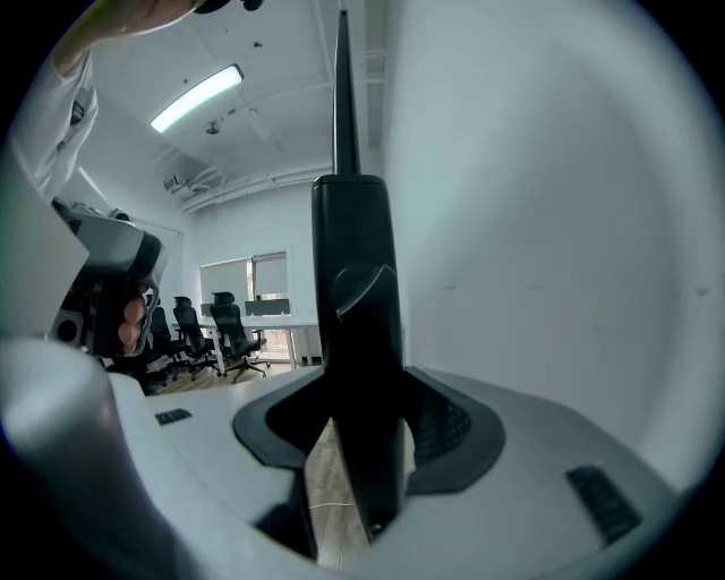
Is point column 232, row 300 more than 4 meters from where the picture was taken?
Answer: no
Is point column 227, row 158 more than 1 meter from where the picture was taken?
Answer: yes
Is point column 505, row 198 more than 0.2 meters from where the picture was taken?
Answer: yes
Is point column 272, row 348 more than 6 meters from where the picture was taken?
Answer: no
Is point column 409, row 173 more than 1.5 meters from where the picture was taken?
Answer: no
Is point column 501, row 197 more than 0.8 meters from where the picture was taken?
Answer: no
